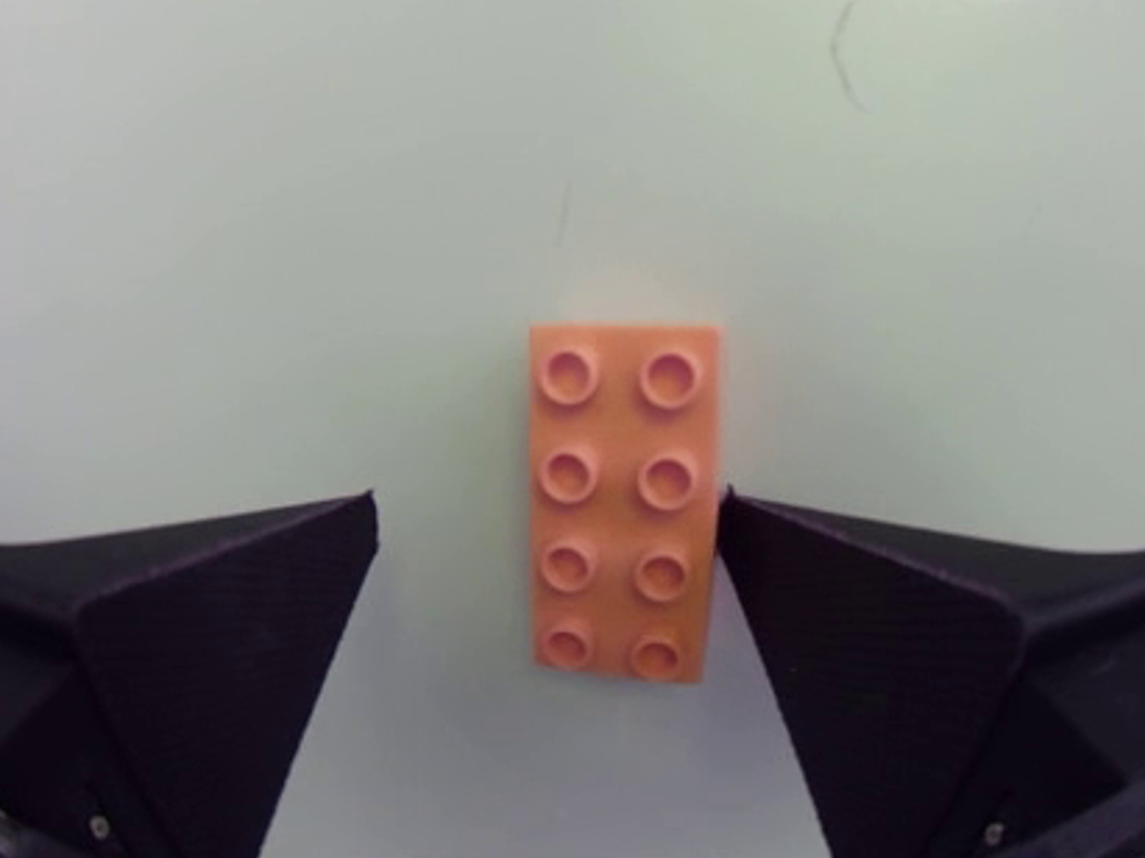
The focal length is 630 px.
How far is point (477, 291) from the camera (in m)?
0.12
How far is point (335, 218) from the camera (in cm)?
13.4
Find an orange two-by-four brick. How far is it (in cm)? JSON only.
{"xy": [625, 497], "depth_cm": 10.0}
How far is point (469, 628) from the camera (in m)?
0.13
